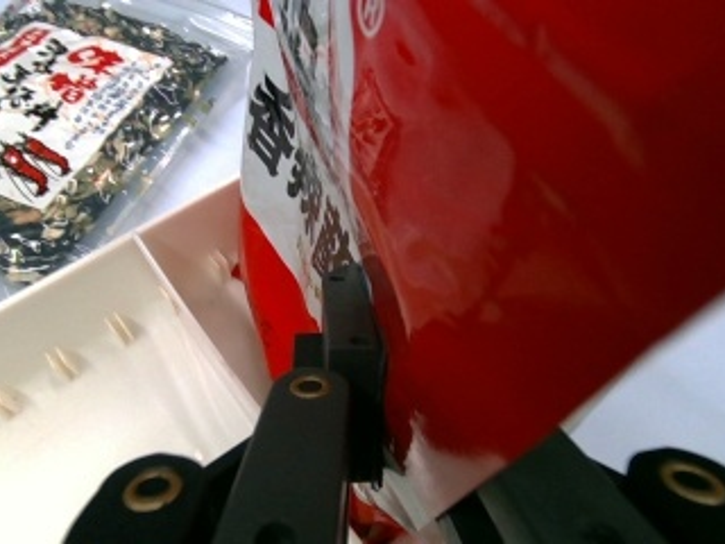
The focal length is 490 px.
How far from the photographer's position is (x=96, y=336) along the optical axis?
0.194 metres

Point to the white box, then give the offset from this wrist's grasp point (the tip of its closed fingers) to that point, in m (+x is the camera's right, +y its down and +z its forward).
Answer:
(73, 431), offset (-0.114, 0.054, 0.071)

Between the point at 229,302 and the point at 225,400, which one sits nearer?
the point at 225,400

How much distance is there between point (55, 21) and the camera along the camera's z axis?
29.0cm

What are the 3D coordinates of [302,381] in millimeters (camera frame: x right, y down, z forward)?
(-9, 17, 75)

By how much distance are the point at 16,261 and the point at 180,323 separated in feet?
0.262

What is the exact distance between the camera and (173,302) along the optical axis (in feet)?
0.679

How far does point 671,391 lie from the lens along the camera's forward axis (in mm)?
228

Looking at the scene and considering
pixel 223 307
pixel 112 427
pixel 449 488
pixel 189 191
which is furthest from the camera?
pixel 189 191

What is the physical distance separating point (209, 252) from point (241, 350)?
0.045 m

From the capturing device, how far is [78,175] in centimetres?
23.4

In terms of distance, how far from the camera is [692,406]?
0.226 metres

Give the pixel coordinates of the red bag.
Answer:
(572, 216)

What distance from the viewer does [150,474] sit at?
0.191ft

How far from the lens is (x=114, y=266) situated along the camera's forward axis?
7.00 inches

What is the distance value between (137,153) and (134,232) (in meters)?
0.091

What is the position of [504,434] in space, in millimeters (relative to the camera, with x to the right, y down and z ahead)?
(17, 19, 59)

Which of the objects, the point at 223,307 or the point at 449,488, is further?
the point at 223,307

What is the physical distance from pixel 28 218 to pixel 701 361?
12.60 inches
